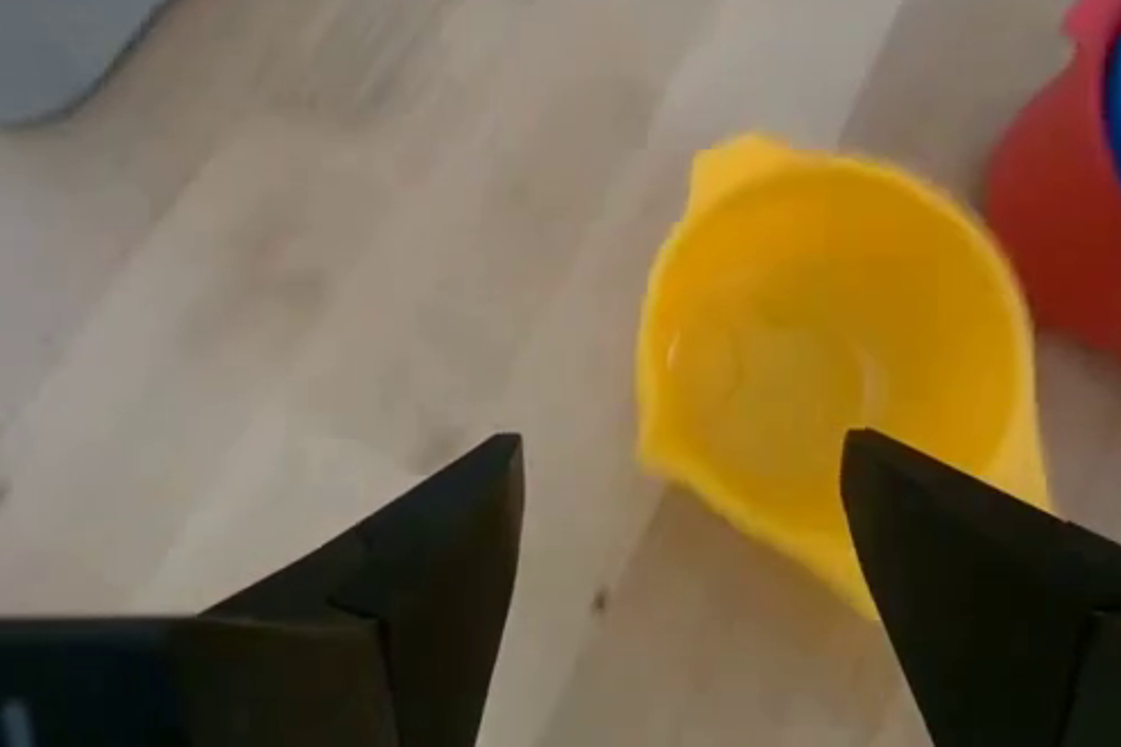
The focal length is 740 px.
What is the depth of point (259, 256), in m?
0.180
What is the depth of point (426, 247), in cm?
18.4
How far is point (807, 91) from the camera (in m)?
0.202
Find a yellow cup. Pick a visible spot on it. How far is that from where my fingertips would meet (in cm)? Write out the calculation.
Where the fingertips would meet: at (685, 475), depth ≈ 11.0 cm
Yellow cup: at (839, 374), depth ≈ 18.2 cm
Forward = object depth − fingertip depth = 18.2 − 11.0 = 7.2 cm
Right of the fingertips ≈ 4.5 cm
Down from the fingertips ≈ -1.2 cm
Distance = √(forward² + right² + down²) = √(7.2² + 4.5² + (-1.2)²) = 8.6 cm
